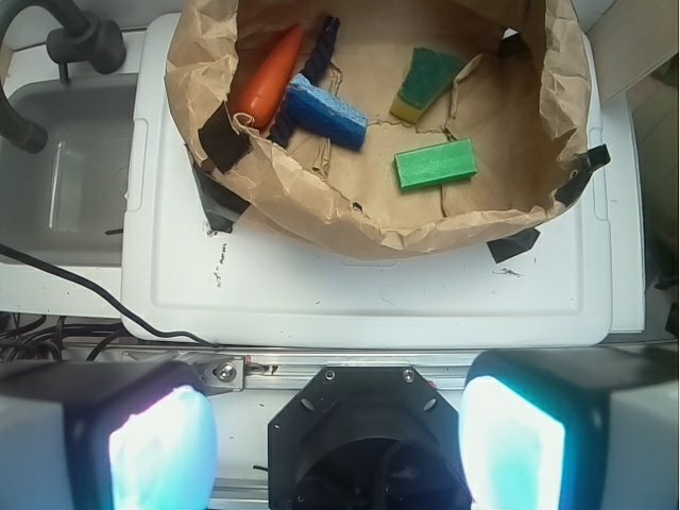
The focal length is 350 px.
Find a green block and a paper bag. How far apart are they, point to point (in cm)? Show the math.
Green block: at (437, 166), depth ≈ 27.2 cm
Paper bag: at (319, 208), depth ≈ 16.7 cm
Offset across the image ≈ 10.3 cm
Depth offset = 27.2 − 16.7 = 10.5 cm
Distance = √(offset across the image² + depth offset²) = √(10.3² + 10.5²) = 14.7 cm
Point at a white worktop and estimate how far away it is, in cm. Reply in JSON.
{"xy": [362, 287], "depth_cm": 28.1}
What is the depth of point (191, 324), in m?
0.281
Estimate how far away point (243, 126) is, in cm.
16.6
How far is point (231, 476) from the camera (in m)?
0.277
